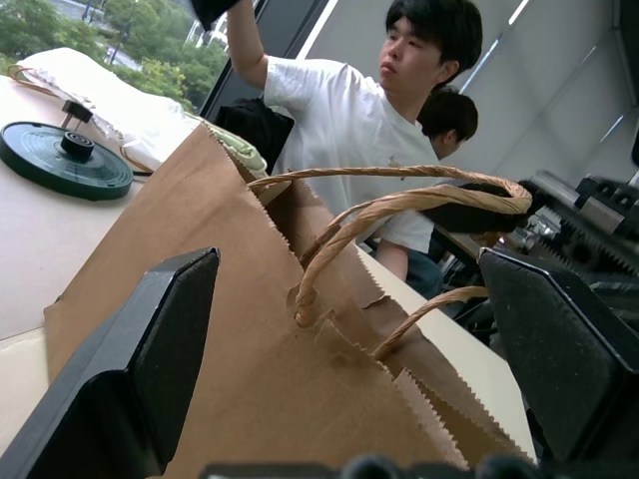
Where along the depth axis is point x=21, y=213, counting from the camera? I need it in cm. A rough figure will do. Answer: Roughly 29 cm from the viewpoint.
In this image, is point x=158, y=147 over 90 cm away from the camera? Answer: No
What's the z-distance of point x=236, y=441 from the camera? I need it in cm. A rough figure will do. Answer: 13 cm or so.
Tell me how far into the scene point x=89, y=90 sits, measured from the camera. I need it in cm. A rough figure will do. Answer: Depth: 47 cm.
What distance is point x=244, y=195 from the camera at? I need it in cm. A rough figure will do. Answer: Around 17 cm.
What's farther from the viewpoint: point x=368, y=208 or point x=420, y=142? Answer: Point x=420, y=142 sits farther back.
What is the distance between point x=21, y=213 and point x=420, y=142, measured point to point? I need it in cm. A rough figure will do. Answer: About 80 cm.
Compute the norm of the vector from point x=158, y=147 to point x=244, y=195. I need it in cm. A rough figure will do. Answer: Best guess: 35 cm.
